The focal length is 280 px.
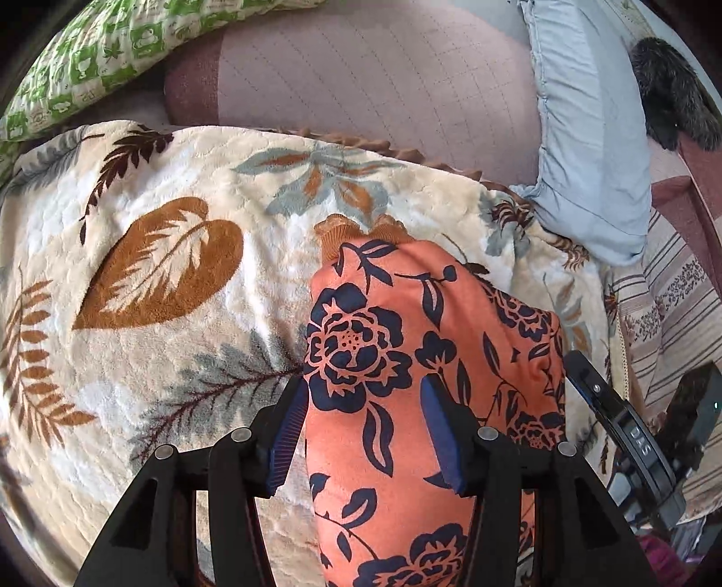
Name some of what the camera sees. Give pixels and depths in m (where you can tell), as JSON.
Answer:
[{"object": "leaf-print blanket", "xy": [158, 280], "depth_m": 0.193}, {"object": "green-and-white patterned pillow", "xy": [99, 49]}, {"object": "light blue pillow", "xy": [586, 135]}, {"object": "orange floral garment", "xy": [406, 370], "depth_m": 0.170}, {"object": "pinkish quilted cushion", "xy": [370, 76], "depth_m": 0.271}]

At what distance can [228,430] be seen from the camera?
18.3 cm

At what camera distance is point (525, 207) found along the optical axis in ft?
1.230

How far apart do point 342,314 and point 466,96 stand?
0.351 metres

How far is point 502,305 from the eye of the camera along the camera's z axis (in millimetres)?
221

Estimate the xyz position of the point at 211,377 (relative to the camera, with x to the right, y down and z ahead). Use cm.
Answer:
(-11.6, 5.5, 19.0)

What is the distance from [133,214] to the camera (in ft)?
0.644

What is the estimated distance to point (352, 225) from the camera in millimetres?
226

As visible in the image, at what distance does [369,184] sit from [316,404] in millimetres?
221

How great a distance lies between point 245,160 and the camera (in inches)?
9.52

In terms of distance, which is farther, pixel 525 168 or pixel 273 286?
pixel 525 168

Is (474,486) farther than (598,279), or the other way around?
(598,279)

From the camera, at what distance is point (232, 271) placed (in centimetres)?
21.8

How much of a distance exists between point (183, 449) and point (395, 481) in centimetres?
15.9

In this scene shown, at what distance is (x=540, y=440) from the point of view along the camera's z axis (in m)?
0.193

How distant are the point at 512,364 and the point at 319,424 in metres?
0.164

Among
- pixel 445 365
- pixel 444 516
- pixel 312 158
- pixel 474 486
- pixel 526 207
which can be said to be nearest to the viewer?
pixel 474 486

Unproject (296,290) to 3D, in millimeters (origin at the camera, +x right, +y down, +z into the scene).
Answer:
(-55, -12, 233)
